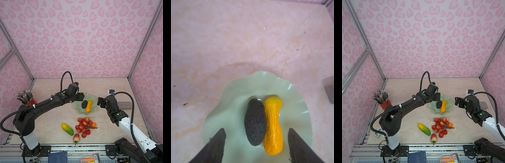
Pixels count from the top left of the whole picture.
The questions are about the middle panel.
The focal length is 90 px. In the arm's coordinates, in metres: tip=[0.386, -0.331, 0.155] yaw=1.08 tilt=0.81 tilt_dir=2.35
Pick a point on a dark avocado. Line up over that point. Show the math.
Dark avocado: at (255, 121)
Where the gripper would land: (238, 121)
Error right in the image ~ 0.029 m
Error up in the image ~ 0.002 m
Image right, in the arm's axes = (cos(yaw), sin(yaw)) = (cos(1.08), sin(1.08)) = (0.471, 0.882)
Image up, in the arm's axes = (-sin(yaw), cos(yaw)) = (-0.882, 0.471)
Move = error right * image right + error up * image up = 0.029 * (0.471, 0.882) + 0.002 * (-0.882, 0.471) = (0.012, 0.027) m
Target = tip + move = (0.386, -0.331) + (0.012, 0.027) = (0.398, -0.304) m
Length of the move = sqrt(0.012**2 + 0.027**2) = 0.030 m
Already lined up (within 0.02 m)? 0.030 >= 0.02, so no
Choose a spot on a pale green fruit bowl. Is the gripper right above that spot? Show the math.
Pale green fruit bowl: at (230, 98)
Where the gripper would land: (238, 121)
Error right in the image ~ -0.023 m
Error up in the image ~ 0.043 m
Image right, in the arm's axes = (cos(yaw), sin(yaw)) = (cos(1.08), sin(1.08)) = (0.471, 0.882)
Image up, in the arm's axes = (-sin(yaw), cos(yaw)) = (-0.882, 0.471)
Move = error right * image right + error up * image up = -0.023 * (0.471, 0.882) + 0.043 * (-0.882, 0.471) = (-0.049, 0.000) m
Target = tip + move = (0.386, -0.331) + (-0.049, 0.000) = (0.337, -0.331) m
Length of the move = sqrt((-0.049)**2 + 0.000**2) = 0.049 m
Lined up (within 0.02 m)? 0.049 >= 0.02, so no
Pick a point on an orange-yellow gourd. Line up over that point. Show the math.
Orange-yellow gourd: at (273, 125)
Where the gripper would land: (238, 121)
Error right in the image ~ 0.071 m
Error up in the image ~ -0.007 m
Image right, in the arm's axes = (cos(yaw), sin(yaw)) = (cos(1.08), sin(1.08)) = (0.471, 0.882)
Image up, in the arm's axes = (-sin(yaw), cos(yaw)) = (-0.882, 0.471)
Move = error right * image right + error up * image up = 0.071 * (0.471, 0.882) + (-0.007) * (-0.882, 0.471) = (0.040, 0.059) m
Target = tip + move = (0.386, -0.331) + (0.040, 0.059) = (0.426, -0.272) m
Length of the move = sqrt(0.040**2 + 0.059**2) = 0.071 m
Already lined up (within 0.02 m)? 0.071 >= 0.02, so no
